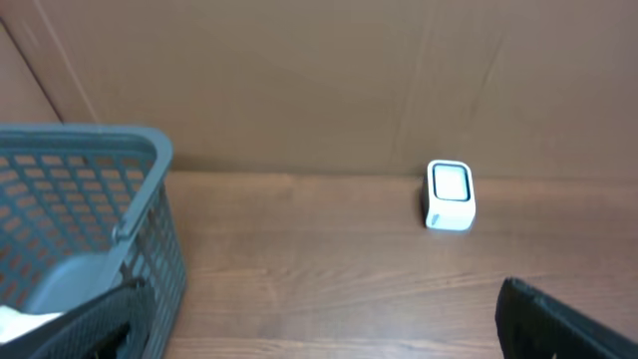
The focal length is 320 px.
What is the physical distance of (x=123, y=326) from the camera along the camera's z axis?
0.080 metres

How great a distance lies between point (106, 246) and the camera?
0.576 meters

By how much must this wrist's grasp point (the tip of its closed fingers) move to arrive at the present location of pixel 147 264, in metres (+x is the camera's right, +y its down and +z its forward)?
(-0.209, 0.067, 0.291)

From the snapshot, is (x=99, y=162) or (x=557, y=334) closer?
(x=557, y=334)

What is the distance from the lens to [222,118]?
2.275 ft

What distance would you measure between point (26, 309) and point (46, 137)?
0.927 feet

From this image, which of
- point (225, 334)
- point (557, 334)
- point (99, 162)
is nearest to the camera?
point (557, 334)

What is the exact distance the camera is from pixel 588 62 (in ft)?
1.933

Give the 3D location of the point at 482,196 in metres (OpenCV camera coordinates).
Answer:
(0.369, 0.036, 0.737)

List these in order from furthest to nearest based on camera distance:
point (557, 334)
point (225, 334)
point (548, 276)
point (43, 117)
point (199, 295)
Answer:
1. point (43, 117)
2. point (548, 276)
3. point (199, 295)
4. point (225, 334)
5. point (557, 334)

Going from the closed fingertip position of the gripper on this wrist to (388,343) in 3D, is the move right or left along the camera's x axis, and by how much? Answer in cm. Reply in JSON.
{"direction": "right", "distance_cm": 10.5}

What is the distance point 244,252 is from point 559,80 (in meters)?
0.686

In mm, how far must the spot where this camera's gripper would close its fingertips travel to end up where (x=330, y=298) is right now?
486

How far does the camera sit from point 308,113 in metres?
0.679

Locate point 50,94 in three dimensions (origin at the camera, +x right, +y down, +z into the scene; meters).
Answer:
(-0.570, -0.183, 0.673)

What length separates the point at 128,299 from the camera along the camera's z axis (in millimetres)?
82

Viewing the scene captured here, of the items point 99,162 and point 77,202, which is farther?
point 77,202

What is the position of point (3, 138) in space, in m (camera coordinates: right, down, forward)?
(-0.413, -0.056, 0.417)

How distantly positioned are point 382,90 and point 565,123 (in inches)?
15.86

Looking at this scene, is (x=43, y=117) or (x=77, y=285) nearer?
(x=77, y=285)

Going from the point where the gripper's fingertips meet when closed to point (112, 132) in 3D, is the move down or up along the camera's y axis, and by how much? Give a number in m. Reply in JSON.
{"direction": "up", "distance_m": 0.097}

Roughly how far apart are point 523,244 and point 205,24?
0.735m

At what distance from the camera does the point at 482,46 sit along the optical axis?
0.576 m

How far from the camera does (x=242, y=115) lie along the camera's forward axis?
27.01 inches

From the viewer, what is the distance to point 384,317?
530mm

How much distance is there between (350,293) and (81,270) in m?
0.460

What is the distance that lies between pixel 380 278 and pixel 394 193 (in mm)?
221
